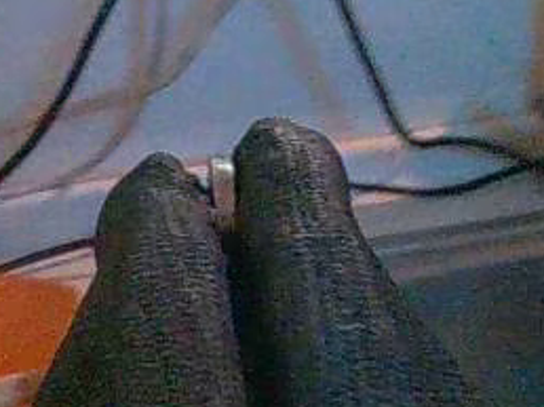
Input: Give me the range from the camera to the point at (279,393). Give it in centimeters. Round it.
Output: 7
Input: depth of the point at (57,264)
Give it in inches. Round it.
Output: 20
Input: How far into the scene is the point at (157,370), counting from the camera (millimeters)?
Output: 65
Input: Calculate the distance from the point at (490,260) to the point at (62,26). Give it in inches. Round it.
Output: 11
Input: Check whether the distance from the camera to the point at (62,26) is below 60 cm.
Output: yes
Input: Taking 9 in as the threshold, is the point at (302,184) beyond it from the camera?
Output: no
